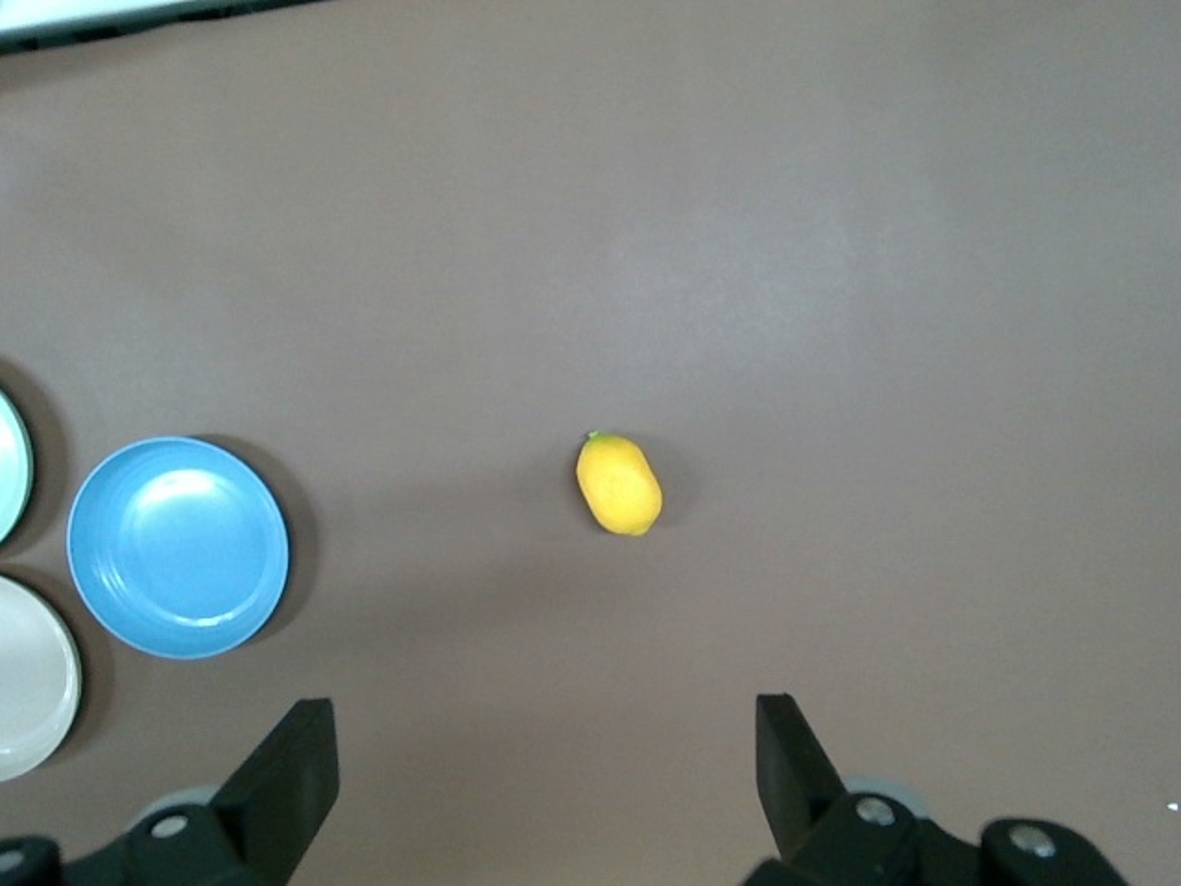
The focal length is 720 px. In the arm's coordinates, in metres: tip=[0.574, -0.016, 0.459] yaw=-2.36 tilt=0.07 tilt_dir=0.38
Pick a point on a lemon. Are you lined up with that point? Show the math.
Lemon: at (617, 480)
Where the gripper would land: (609, 475)
Error right in the picture ≈ 0.006 m
Error up in the picture ≈ -0.005 m
Picture right, in the arm's axes = (cos(yaw), sin(yaw)) = (cos(-2.36), sin(-2.36)) = (-0.710, -0.704)
Picture up, in the arm's axes = (-sin(yaw), cos(yaw)) = (0.704, -0.710)
Move = error right × picture right + error up × picture up = 0.006 × (-0.710, -0.704) + (-0.005) × (0.704, -0.710) = (-0.008, -0.001) m
Goal = tip + move = (0.574, -0.016) + (-0.008, -0.001) = (0.566, -0.017) m
Distance to move = √((-0.008)² + (-0.001)²) = 0.008 m
Lined up (within 0.02 m)? 0.008 < 0.02, so yes
